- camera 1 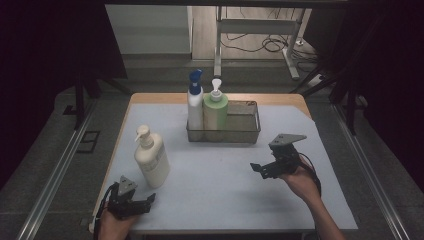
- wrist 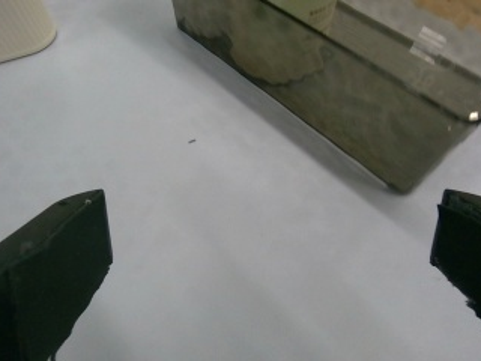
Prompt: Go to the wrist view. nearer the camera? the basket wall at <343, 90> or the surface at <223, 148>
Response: The basket wall at <343, 90>

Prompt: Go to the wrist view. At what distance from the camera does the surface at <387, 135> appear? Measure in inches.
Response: 7.6 inches

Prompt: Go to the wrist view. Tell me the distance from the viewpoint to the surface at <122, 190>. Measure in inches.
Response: 8.8 inches

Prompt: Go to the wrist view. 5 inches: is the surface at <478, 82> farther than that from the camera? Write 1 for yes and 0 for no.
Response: 1

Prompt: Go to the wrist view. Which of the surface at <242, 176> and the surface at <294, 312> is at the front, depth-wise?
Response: The surface at <294, 312>

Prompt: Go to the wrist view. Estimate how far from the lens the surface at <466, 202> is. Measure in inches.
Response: 3.0 inches

